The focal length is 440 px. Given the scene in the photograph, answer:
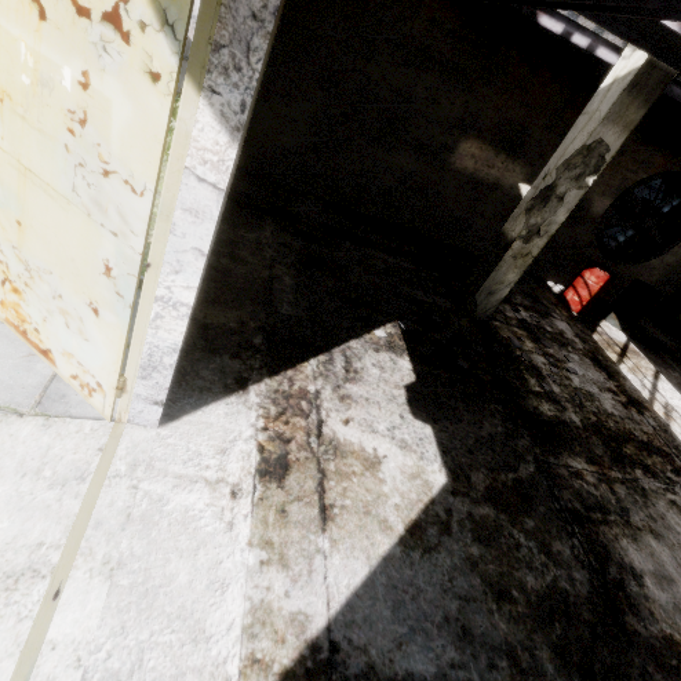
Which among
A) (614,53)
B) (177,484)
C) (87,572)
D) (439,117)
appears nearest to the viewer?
(87,572)

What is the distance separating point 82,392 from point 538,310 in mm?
8077

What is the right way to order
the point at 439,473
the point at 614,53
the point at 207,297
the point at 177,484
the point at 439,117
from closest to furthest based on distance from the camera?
the point at 177,484
the point at 439,473
the point at 207,297
the point at 614,53
the point at 439,117

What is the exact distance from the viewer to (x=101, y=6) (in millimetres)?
1920

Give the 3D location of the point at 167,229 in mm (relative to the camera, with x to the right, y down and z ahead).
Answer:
(-974, -628, 2397)

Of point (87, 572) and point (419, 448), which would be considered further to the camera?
point (419, 448)

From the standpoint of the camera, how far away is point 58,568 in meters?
2.58

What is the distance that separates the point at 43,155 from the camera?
2.52m

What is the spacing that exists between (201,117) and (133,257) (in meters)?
0.92

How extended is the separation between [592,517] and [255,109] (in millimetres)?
7757

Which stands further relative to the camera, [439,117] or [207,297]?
[439,117]

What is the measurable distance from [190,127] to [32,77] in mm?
1126

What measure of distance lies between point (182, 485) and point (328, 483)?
1.20 metres

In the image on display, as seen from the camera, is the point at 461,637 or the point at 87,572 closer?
the point at 87,572

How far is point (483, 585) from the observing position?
3.74 m

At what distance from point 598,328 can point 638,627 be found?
6631 mm

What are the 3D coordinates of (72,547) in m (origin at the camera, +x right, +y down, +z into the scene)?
(-1.61, 1.23, 2.68)

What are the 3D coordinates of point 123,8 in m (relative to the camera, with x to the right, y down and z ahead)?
(-1.00, -1.52, 1.87)

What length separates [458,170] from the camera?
28.3 ft

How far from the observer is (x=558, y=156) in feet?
19.4

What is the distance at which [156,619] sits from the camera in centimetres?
264

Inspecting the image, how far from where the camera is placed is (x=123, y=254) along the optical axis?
99.5 inches

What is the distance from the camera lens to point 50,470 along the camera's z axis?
3008mm
